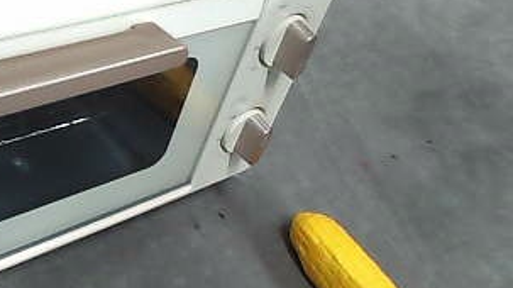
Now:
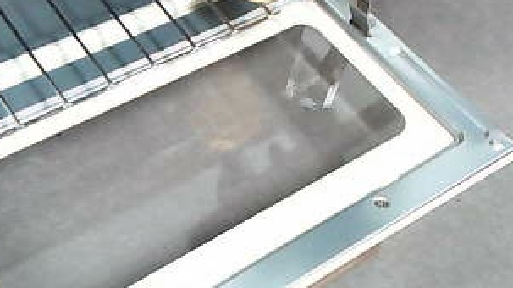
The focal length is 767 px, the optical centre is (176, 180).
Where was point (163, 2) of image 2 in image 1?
[42, 208]
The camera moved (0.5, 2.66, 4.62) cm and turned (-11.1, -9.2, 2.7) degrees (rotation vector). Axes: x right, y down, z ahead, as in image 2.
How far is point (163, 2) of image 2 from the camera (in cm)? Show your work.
In image 1: (42, 208)
Lens distortion: small
With the camera's turn undone = (42, 208) rotated by (11.1, 9.2, -2.7) degrees = (164, 62)
Disparity in y = 62 − 2 = 60 px
Pixels from centre = 62 − 180 = -118 px
Depth = (focal length × move down − pixels from centre × move ahead) ÷ disparity = (767 × 2.66 − (-118) × 4.62) ÷ 60 = (2040.22 − (-545.16)) ÷ 60 = 2585.38 ÷ 60 = 43.1 cm
